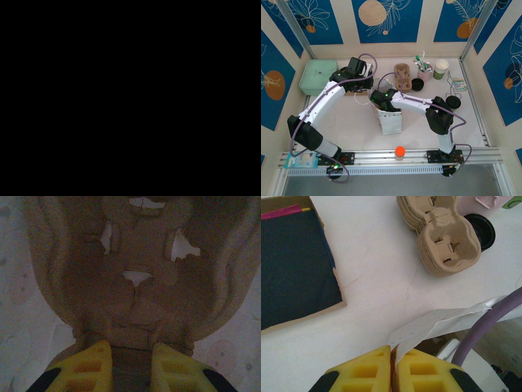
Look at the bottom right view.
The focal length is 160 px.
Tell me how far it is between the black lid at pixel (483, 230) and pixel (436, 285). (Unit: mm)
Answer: about 174 mm
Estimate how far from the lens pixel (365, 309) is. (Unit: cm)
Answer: about 32.2 cm
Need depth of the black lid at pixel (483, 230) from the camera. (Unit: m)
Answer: about 0.375 m
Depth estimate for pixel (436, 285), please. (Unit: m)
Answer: about 0.361 m
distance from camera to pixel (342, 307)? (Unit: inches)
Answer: about 12.1 in
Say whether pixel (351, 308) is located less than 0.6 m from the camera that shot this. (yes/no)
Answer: yes
